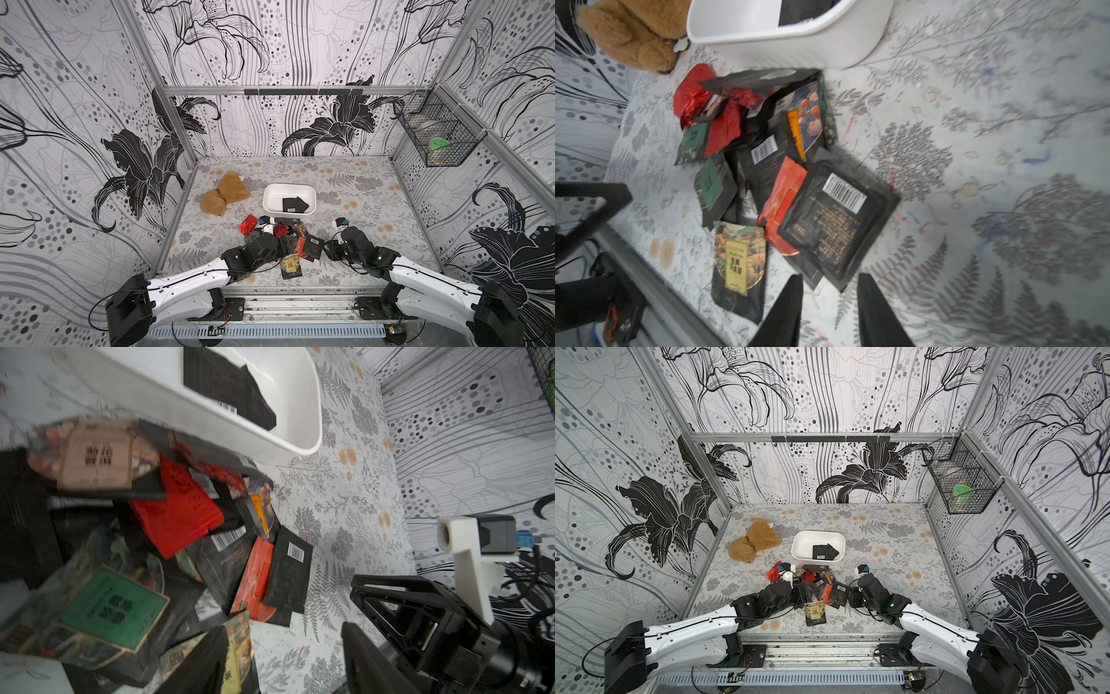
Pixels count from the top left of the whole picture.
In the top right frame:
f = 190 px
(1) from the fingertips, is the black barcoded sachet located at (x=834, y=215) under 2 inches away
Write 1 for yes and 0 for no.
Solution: 0
